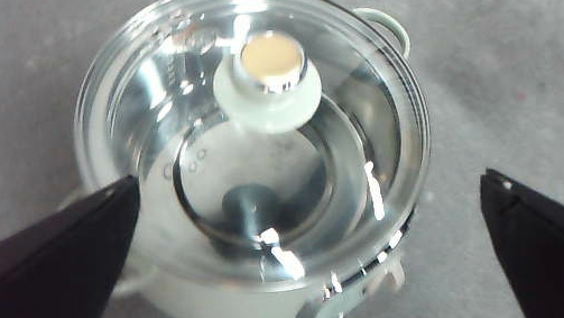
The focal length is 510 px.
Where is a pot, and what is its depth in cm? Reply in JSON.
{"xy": [270, 289], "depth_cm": 29.3}
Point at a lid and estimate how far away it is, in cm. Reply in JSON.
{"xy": [252, 142], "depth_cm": 47.7}
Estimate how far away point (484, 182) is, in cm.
13.3
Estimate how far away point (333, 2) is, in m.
0.425
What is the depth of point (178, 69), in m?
0.406
